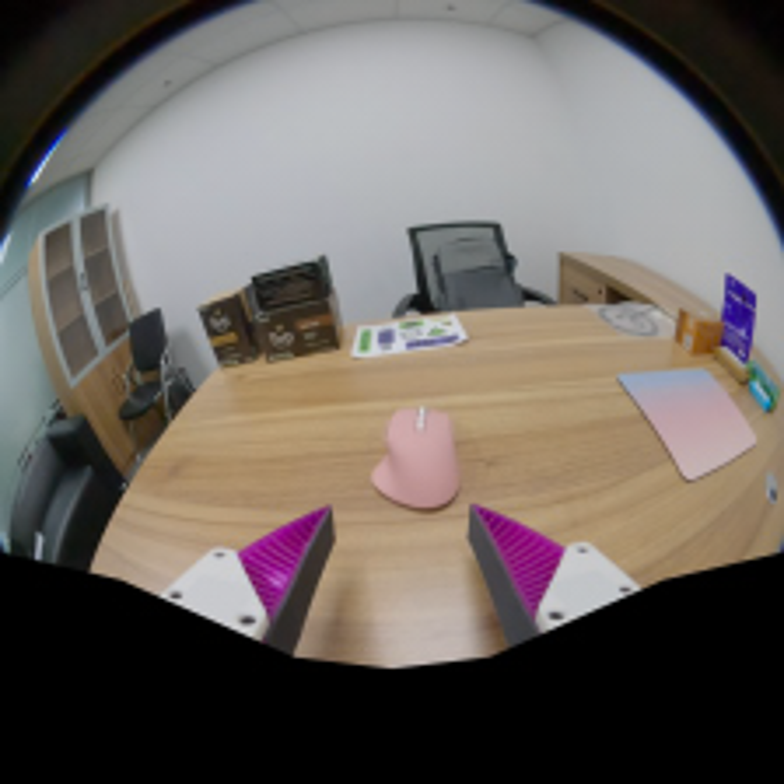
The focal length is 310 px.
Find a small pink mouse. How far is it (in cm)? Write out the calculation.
Pixel: (418, 470)
Opposite edges: (386, 456), (453, 456)
Size in the image = 453 - 386 = 67 px
Physical size ≈ 6.2 cm
Distance from the camera = focal length · physical size / size in the image = 310 · 6.2 / 67 = 28.7 cm
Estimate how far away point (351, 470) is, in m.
0.31
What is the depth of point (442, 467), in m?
0.26
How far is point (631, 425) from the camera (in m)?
0.28
